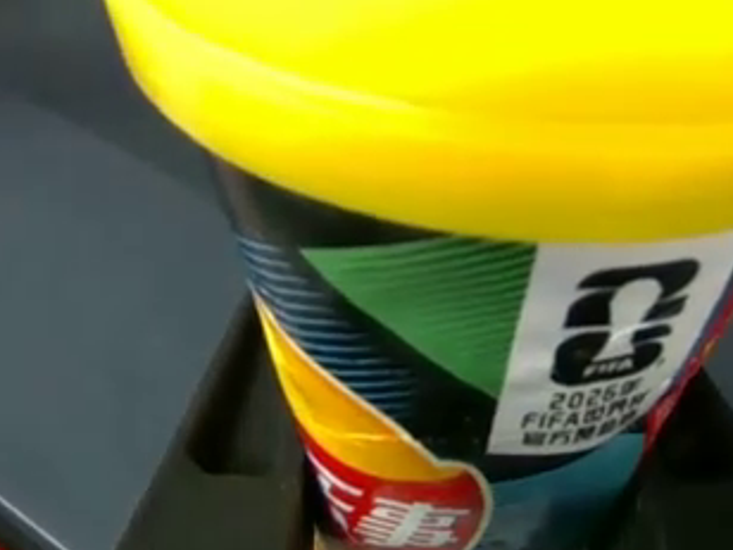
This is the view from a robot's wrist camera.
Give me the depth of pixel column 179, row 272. 0.300 m
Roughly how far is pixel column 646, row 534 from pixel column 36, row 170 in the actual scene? 0.310 m
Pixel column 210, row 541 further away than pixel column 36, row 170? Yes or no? no
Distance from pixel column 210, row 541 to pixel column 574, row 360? 0.041 m
